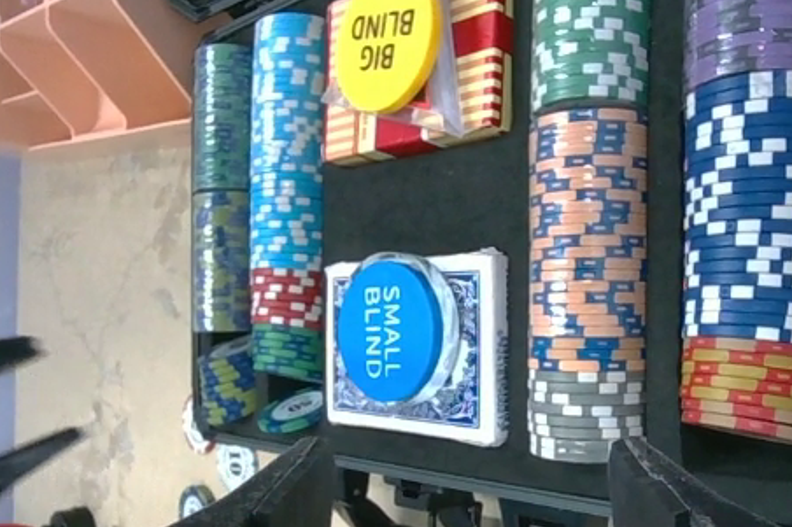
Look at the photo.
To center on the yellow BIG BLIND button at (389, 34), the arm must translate left.
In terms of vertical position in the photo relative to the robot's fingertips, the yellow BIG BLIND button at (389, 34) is further up.
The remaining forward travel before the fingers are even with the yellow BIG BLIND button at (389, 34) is 17.2 centimeters.
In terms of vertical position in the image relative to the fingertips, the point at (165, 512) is further down.
